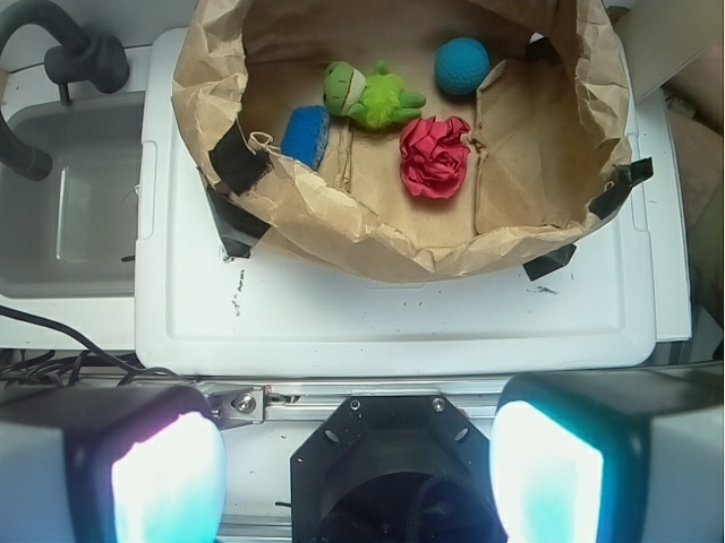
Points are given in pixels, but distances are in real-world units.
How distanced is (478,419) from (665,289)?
18.0cm

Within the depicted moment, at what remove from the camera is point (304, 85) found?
0.29 meters

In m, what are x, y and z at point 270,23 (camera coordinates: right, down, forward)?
(-0.053, -0.181, 0.257)

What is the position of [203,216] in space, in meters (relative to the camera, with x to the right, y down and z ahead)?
(-0.110, -0.047, 0.290)

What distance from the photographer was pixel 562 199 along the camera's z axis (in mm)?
265

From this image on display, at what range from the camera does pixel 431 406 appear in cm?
25.7

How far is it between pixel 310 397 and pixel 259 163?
6.98 inches

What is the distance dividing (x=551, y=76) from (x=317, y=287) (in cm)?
24.1

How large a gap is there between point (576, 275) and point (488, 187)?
9.5cm

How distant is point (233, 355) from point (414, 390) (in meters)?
0.14

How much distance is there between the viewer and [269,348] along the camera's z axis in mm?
280

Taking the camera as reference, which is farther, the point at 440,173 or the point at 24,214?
the point at 24,214

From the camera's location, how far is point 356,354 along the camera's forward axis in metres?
0.28

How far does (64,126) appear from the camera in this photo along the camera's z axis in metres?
0.33

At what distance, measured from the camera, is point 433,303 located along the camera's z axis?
0.28 metres

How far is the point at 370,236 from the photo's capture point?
16.4 cm

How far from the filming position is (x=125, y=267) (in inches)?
13.87

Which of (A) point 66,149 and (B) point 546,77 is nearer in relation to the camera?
(B) point 546,77

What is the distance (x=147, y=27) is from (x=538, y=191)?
0.35m

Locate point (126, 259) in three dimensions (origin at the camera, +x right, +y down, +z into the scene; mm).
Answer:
(-211, -17, 353)
